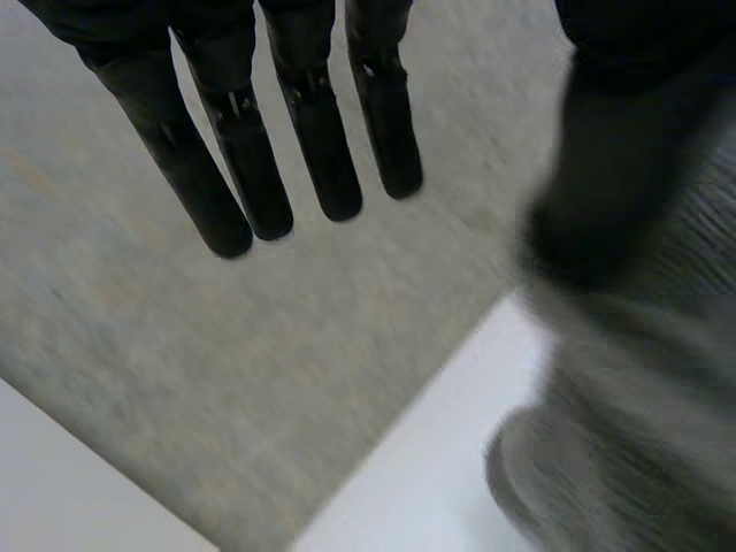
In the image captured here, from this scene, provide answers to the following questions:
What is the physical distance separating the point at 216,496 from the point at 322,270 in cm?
34.9

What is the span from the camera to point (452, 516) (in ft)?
1.357

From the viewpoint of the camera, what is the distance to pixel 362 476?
61.9 cm

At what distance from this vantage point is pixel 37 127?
1.939ft

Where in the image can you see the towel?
(644, 450)

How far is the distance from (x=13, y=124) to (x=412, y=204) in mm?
544

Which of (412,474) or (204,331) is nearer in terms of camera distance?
(412,474)

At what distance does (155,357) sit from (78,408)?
12.1 centimetres

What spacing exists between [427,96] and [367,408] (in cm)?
46.6

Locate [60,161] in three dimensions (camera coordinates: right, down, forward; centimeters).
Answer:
(-41.1, -15.7, 59.5)

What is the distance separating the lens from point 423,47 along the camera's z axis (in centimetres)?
66.1

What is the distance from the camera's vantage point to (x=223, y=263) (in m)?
0.625

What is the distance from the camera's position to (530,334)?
1.762 feet

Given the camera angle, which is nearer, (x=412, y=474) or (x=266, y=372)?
(x=412, y=474)

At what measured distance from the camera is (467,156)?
67.3cm

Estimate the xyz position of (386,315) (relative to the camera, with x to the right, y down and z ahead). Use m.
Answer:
(0.026, 0.052, 0.658)

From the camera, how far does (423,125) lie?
662 millimetres
